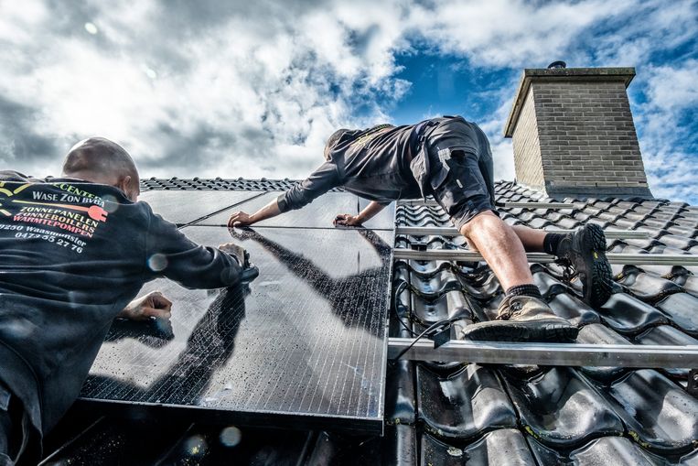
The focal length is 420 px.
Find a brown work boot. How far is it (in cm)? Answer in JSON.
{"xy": [522, 323], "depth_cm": 121.6}
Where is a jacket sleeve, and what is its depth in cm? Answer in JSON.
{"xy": [187, 258], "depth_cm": 130.7}
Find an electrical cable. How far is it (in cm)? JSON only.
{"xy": [426, 332], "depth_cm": 114.8}
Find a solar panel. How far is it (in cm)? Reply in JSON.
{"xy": [265, 336], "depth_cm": 118.7}
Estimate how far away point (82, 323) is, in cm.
100.4
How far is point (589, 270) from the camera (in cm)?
160.4
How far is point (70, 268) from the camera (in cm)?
104.6
